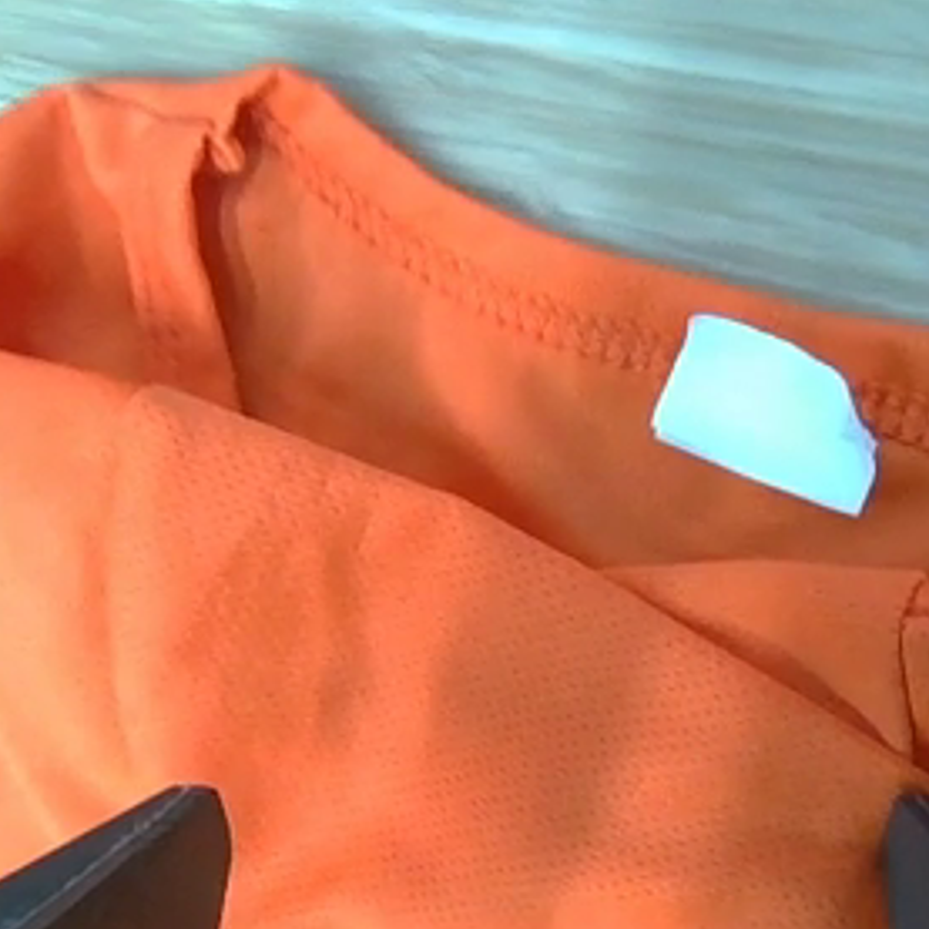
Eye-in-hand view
For someone being photographed and looking back at this camera, is the orange t-shirt at (280, 491) on their left or right?
[1] left
[2] right

[2]

Which direction, left or right, would a camera pan that heads toward the orange t-shirt at (280, 491)?
[1] right
[2] left

[2]

